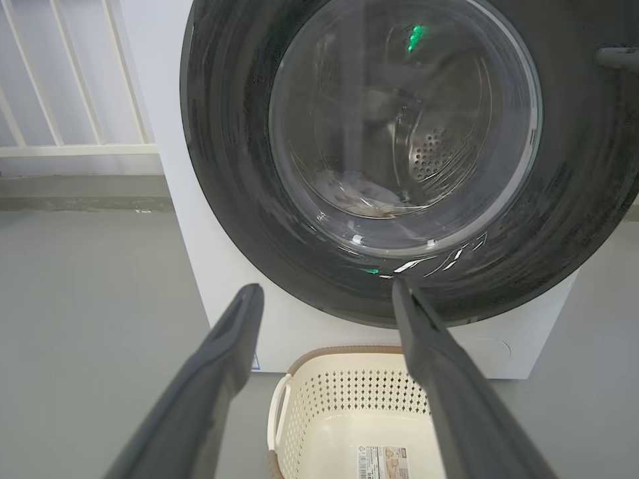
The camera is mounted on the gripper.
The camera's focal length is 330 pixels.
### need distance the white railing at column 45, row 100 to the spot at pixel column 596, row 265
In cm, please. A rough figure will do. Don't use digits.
One hundred seventy-four centimetres

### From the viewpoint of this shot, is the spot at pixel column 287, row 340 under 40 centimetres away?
Nope

